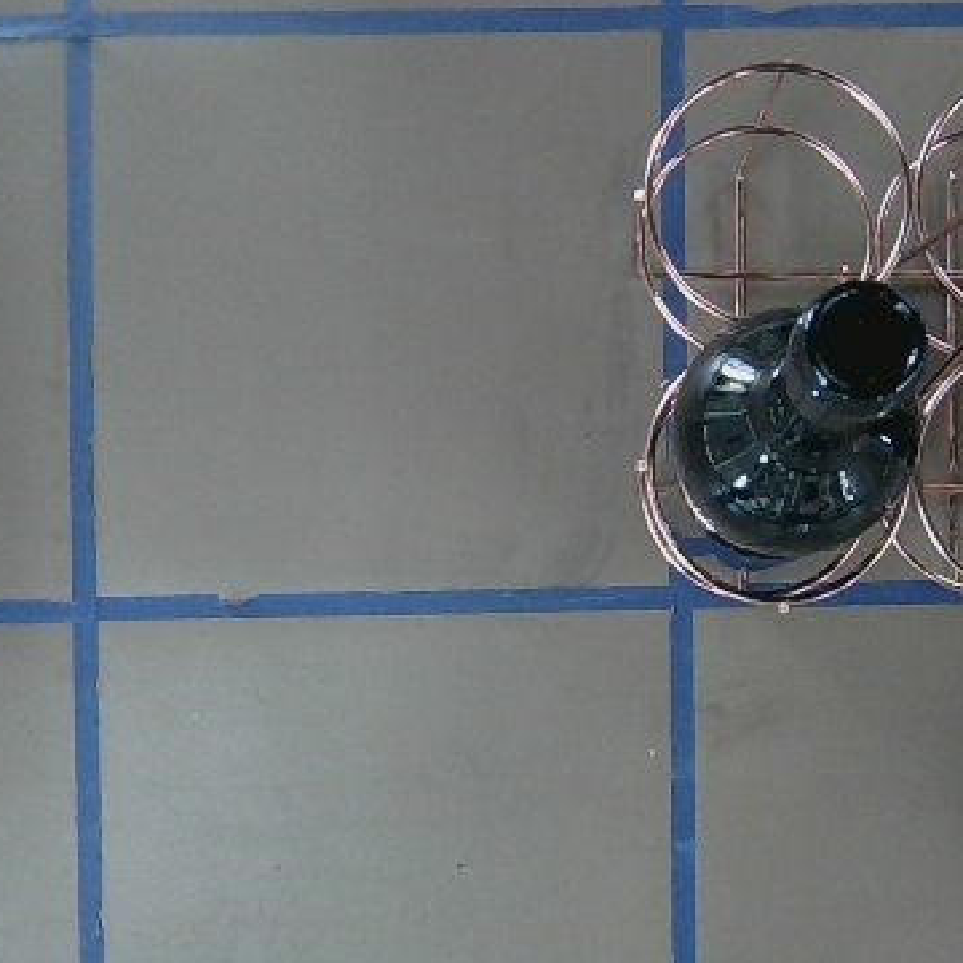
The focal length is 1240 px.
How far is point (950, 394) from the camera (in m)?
0.51
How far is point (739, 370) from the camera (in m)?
0.34
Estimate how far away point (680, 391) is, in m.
0.36
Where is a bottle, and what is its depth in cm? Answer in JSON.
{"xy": [838, 351], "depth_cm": 25.8}
